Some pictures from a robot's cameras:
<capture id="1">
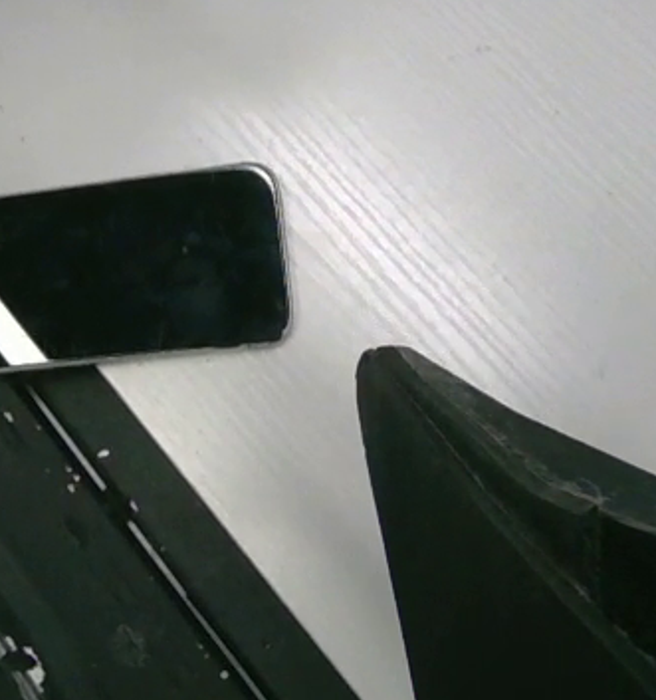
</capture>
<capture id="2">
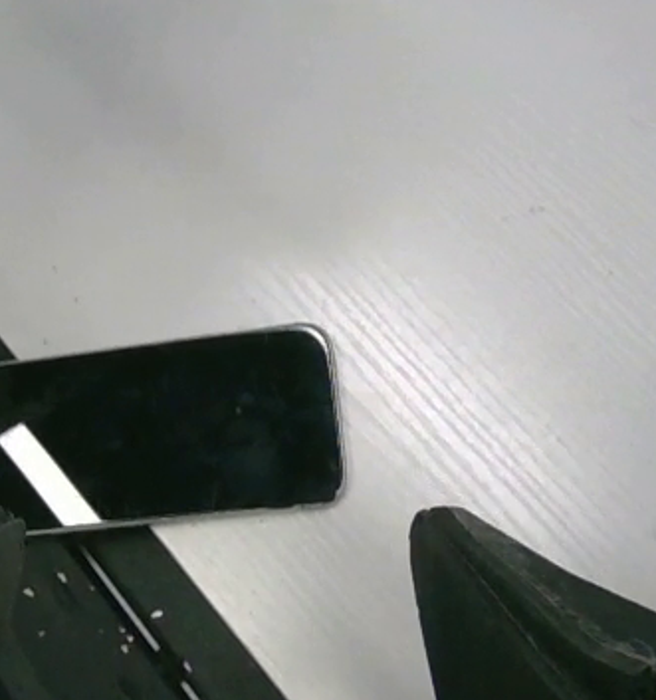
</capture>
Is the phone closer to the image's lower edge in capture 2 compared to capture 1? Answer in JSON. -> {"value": "yes"}
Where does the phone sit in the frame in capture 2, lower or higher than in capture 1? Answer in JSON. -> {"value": "lower"}
